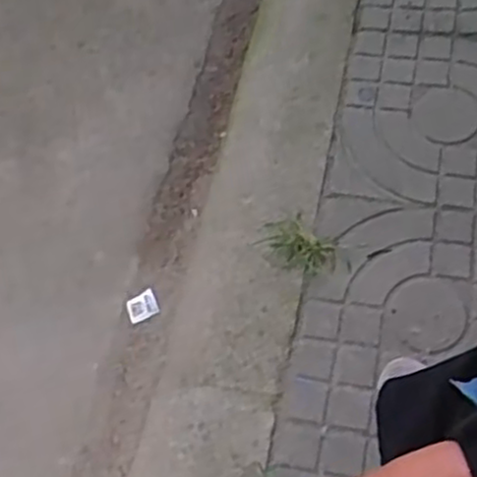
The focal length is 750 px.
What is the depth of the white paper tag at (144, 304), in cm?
101.9
